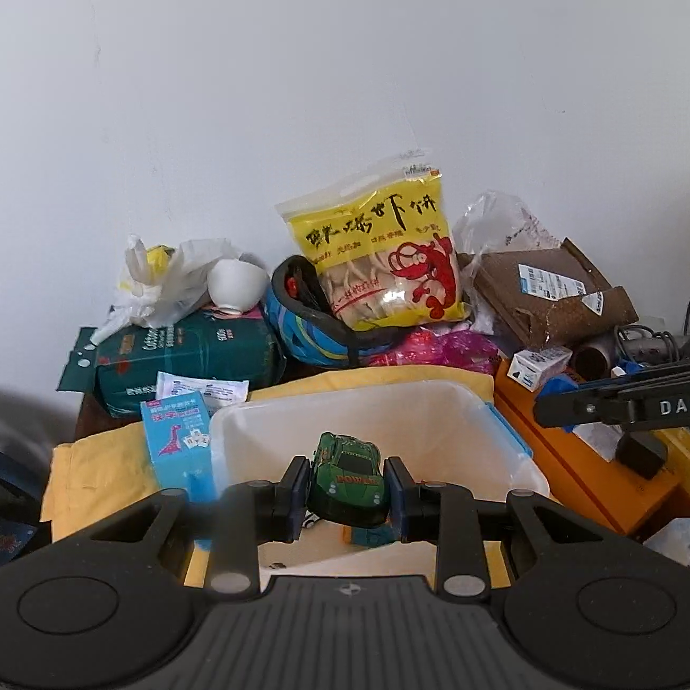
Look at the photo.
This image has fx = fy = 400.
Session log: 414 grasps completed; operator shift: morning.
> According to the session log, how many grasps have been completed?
The session log states that 414 grasps have been completed.
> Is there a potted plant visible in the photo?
No, there is no potted plant visible in the photo.
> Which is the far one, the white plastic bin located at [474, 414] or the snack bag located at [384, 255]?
The snack bag.
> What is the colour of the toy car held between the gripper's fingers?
Green
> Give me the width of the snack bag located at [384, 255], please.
Approximately 22.7cm.
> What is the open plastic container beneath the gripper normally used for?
Storing and holding items
